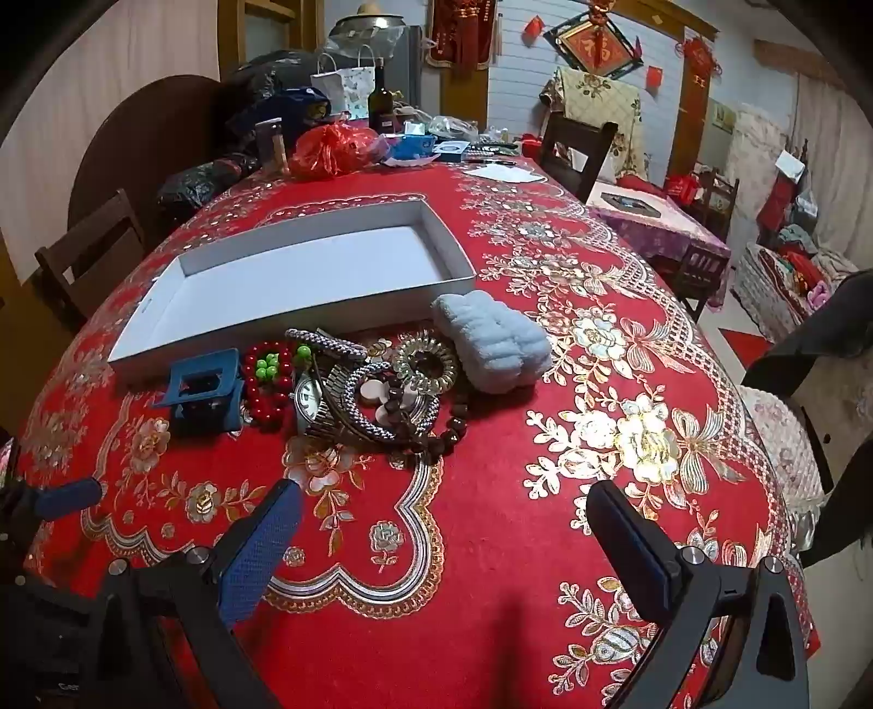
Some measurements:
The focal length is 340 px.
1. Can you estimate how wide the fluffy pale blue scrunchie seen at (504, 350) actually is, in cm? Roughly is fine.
About 5 cm
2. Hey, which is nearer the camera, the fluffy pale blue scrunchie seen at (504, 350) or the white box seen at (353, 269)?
The fluffy pale blue scrunchie
